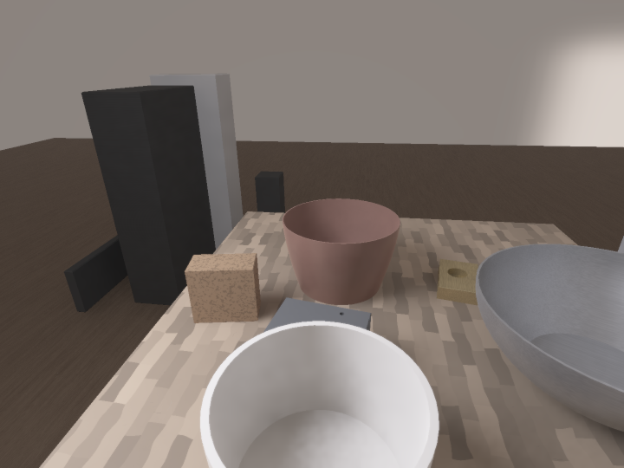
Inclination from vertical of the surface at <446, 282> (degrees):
90 deg
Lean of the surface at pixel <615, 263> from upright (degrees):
12 deg
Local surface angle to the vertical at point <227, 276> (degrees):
0 deg
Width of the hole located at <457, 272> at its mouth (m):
0.025 m
